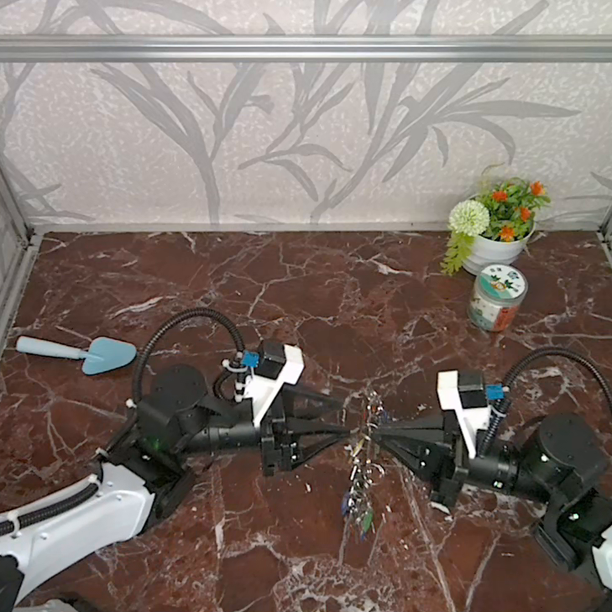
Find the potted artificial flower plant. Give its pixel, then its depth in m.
(494, 227), 1.066 m
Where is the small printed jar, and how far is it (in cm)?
(498, 290), 103.6 cm
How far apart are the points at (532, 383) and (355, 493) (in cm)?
43.1
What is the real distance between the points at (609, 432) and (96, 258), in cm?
94.5
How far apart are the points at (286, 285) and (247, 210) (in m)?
0.199
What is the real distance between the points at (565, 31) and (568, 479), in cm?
71.9
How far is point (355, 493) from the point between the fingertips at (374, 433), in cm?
8.9
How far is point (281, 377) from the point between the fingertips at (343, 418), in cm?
11.1
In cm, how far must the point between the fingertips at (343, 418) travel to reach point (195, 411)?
18.3
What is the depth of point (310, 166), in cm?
118.2
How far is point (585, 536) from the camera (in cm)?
60.6
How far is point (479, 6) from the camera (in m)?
0.946
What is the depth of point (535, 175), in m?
1.202
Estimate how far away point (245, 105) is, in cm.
107.6
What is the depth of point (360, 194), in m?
1.237
